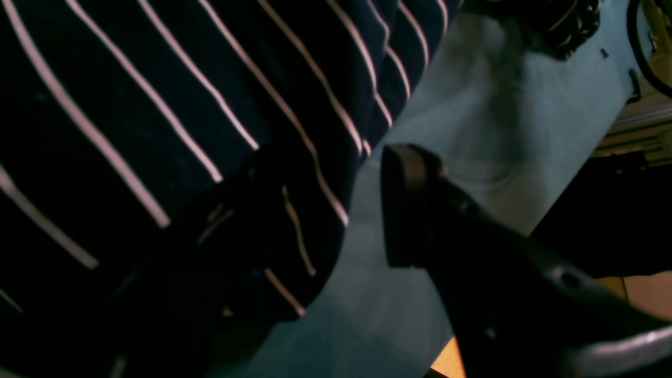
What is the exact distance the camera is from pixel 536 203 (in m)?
0.297

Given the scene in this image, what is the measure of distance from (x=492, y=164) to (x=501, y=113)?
2.26 inches

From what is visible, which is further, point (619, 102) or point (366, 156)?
point (619, 102)

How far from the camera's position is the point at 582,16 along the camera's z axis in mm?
325

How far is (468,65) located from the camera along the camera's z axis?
266 mm

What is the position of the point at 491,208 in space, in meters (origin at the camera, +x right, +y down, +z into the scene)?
(0.136, 0.015, 0.259)

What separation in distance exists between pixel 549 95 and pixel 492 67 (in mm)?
108

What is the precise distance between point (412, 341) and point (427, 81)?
20.2cm

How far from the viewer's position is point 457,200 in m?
0.077

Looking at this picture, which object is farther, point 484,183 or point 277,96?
point 484,183

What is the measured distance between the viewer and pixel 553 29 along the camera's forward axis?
332 mm

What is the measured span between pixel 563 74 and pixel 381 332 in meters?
0.392

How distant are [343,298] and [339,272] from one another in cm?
1.7

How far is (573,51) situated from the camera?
14.41 inches

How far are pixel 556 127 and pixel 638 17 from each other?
1.490 feet

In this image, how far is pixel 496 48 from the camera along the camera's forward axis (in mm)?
293

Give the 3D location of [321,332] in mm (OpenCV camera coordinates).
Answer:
(-12, 84, 169)

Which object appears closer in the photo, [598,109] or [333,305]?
[333,305]

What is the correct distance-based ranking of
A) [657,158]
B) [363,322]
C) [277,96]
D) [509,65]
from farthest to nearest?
[657,158], [509,65], [363,322], [277,96]

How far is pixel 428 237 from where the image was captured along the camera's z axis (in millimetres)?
89

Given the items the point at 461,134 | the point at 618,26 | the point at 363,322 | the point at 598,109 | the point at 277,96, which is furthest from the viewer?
the point at 618,26

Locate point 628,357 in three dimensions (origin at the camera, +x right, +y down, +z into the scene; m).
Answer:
(0.042, 0.024, 0.041)

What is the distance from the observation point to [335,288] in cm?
17.7
